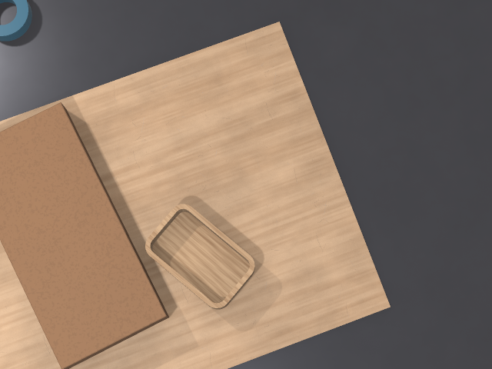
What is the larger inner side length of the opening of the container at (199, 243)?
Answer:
~95mm
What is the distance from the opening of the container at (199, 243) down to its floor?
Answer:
~22mm
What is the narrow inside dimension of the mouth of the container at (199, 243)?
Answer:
~56mm
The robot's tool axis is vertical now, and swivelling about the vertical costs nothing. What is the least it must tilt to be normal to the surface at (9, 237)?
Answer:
~0 deg
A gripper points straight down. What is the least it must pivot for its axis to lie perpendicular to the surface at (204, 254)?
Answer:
~0 deg
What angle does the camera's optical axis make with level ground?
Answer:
~81 deg
